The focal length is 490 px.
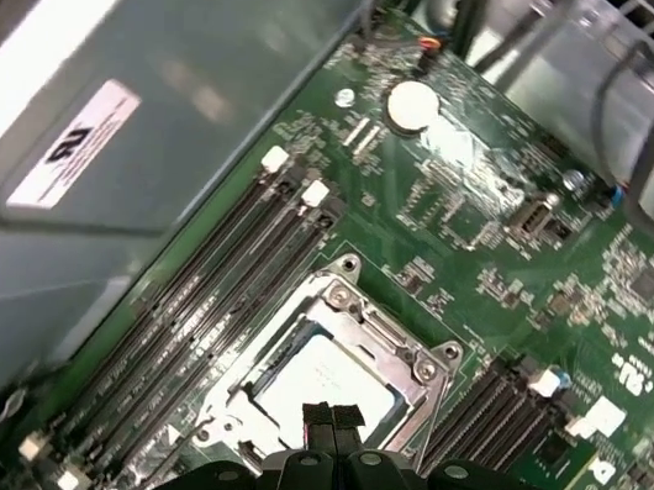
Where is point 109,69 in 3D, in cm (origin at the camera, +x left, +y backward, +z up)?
(3.9, -8.3, 3.1)

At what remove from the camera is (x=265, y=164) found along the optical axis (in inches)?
7.40

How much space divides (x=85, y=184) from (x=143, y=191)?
34mm

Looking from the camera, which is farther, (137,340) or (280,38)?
(137,340)

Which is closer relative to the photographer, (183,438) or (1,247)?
(1,247)

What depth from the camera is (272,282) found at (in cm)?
20.2

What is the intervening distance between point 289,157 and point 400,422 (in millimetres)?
117

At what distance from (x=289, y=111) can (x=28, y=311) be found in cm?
12.2

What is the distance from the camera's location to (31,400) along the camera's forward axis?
195 millimetres

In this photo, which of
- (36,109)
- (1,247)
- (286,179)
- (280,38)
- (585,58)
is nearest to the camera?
(36,109)

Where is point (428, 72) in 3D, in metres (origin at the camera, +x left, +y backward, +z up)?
(-0.043, -0.205, 0.073)

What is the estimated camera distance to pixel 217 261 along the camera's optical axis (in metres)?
0.201

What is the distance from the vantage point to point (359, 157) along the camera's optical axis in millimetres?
204

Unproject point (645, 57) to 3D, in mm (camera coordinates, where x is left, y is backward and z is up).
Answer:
(-140, -218, 83)

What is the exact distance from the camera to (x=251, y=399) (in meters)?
0.198

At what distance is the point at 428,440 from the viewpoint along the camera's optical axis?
0.203 m

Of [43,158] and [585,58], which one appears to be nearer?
[43,158]

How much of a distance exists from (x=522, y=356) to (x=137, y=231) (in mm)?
151

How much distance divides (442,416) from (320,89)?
14.5 cm

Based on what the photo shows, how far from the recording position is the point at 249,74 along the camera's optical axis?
14.7 centimetres

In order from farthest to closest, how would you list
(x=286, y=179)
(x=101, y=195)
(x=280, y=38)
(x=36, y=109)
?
1. (x=286, y=179)
2. (x=280, y=38)
3. (x=101, y=195)
4. (x=36, y=109)

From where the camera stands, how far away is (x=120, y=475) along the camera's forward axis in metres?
0.201
